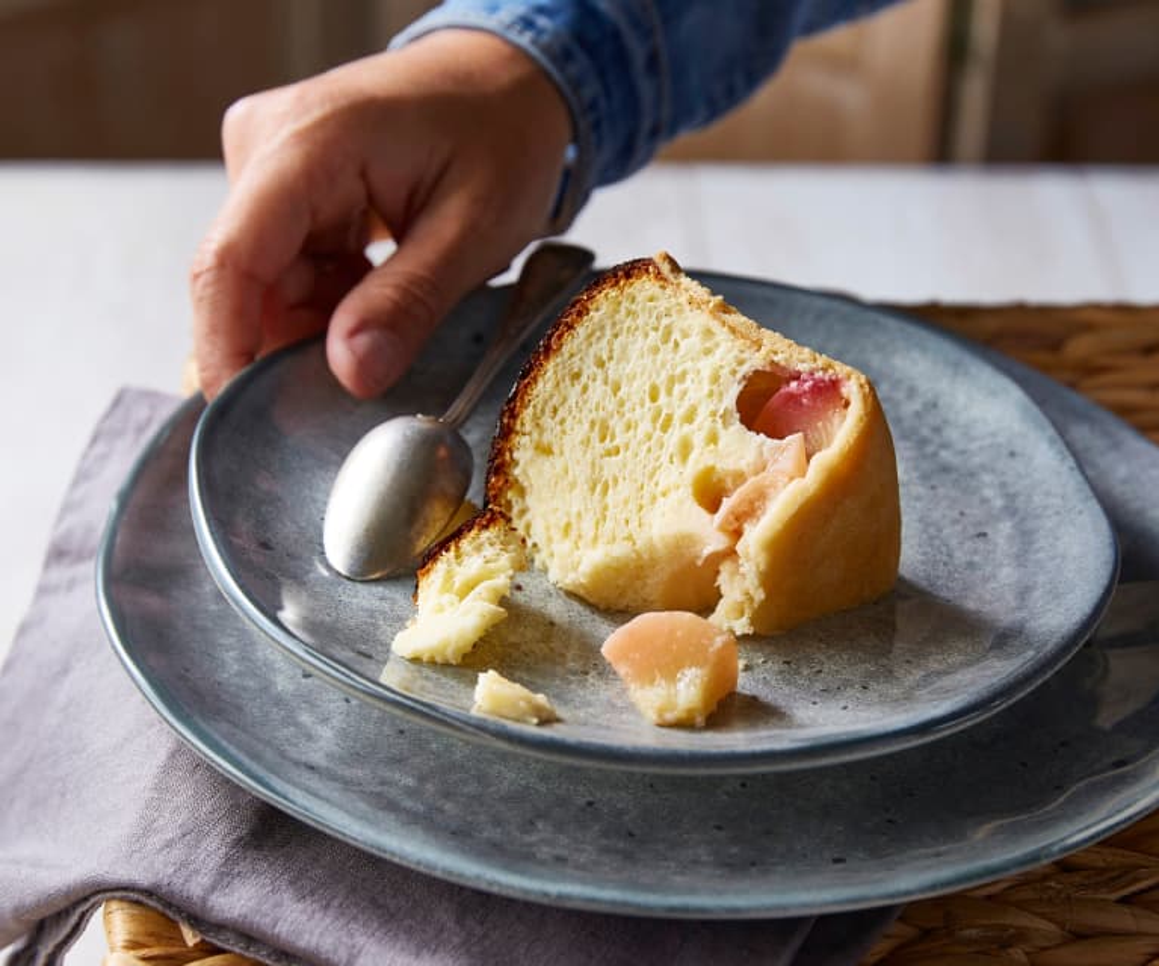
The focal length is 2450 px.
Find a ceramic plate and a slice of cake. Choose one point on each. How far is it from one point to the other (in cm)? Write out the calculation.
Ceramic plate: at (795, 684), depth: about 53.4 cm
Slice of cake: at (676, 470), depth: about 56.4 cm
Gap across the image: about 5.3 cm
Depth gap = 56.4 - 53.4 = 3.0 cm
Straight-line distance = sqrt(gap across the image^2 + depth gap^2) = sqrt(5.3^2 + 3.0^2) = 6.1 cm
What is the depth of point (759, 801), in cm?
51.0
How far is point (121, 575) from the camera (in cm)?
56.4
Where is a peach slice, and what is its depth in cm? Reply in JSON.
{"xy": [673, 665], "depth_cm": 51.7}
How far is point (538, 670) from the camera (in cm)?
53.3
